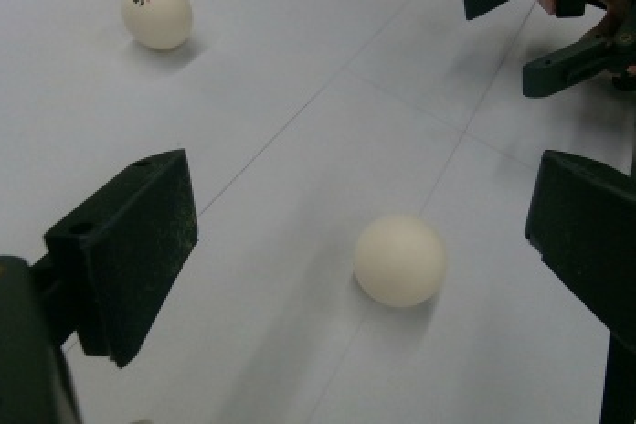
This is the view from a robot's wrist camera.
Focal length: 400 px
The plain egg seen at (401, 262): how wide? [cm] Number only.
3.9

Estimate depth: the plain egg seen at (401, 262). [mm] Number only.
158

